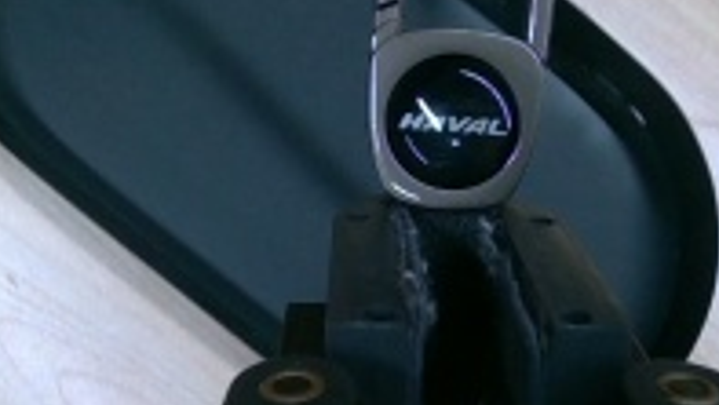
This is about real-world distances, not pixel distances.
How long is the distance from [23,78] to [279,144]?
94 mm

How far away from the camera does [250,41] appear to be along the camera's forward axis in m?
0.289

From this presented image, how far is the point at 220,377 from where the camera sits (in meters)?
0.282

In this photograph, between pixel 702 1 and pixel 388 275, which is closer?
pixel 388 275

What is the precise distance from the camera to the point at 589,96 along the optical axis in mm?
291

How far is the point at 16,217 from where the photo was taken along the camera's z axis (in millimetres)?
285

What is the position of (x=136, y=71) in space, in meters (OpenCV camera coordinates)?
(-0.079, -0.047, 0.288)

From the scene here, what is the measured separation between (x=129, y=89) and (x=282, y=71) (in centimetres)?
5.5

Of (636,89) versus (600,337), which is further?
(636,89)

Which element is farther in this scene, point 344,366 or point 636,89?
point 636,89

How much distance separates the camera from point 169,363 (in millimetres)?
282

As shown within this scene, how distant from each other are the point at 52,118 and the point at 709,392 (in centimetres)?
26.1

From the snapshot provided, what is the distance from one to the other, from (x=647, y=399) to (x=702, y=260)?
0.225m

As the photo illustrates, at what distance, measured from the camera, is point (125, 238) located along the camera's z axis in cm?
27.9

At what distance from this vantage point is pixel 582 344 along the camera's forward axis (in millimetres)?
75

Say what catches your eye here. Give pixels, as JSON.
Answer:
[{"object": "metal key ring", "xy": [454, 118]}]

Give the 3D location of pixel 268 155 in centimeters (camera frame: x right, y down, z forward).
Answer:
(-3.2, -1.7, 28.7)

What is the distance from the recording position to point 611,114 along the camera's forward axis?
0.290 metres
